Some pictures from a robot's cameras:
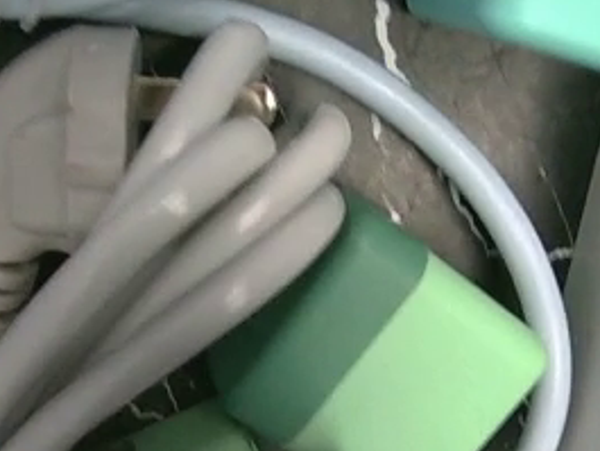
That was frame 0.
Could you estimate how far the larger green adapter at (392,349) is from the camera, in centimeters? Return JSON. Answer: {"estimate_cm": 14.4}
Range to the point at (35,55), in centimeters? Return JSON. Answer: {"estimate_cm": 12.7}
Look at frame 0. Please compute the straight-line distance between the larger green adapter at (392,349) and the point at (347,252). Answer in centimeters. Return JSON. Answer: {"estimate_cm": 1.8}
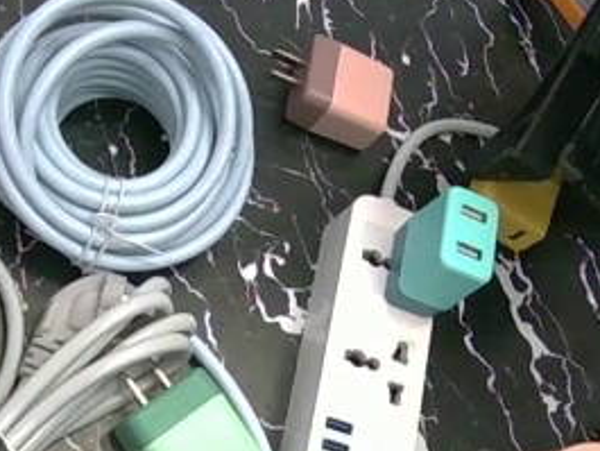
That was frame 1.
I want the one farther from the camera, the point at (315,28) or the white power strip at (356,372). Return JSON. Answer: {"estimate": "point at (315,28)"}
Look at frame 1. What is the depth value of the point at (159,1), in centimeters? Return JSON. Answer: {"estimate_cm": 35.5}
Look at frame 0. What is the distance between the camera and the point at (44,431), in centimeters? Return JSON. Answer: {"estimate_cm": 12.2}
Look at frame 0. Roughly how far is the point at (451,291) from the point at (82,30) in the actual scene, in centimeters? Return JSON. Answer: {"estimate_cm": 6.9}
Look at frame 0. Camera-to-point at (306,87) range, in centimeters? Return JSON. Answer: {"estimate_cm": 15.6}
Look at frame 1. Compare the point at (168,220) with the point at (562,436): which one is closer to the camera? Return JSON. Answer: {"estimate": "point at (168,220)"}
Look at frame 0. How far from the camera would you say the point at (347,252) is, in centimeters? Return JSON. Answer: {"estimate_cm": 13.9}
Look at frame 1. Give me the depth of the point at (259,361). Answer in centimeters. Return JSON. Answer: {"estimate_cm": 39.2}
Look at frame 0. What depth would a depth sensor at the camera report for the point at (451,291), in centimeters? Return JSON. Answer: {"estimate_cm": 14.5}
